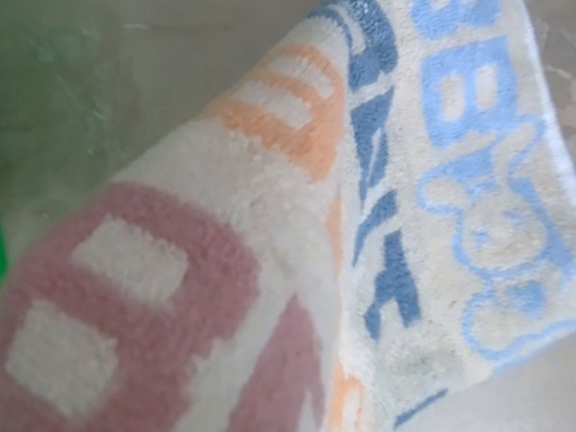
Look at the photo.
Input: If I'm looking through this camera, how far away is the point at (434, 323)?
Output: 8.6 inches
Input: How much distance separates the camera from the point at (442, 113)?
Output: 8.2 inches
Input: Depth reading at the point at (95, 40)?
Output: 8.5 inches
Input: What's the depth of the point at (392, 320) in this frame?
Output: 8.4 inches
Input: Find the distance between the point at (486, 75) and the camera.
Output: 8.4 inches
